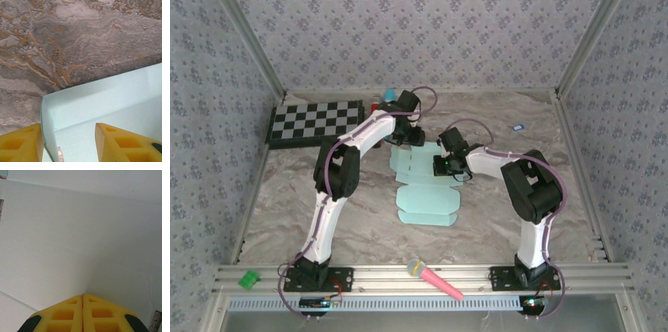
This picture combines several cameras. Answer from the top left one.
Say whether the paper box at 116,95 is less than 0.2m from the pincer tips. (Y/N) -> Y
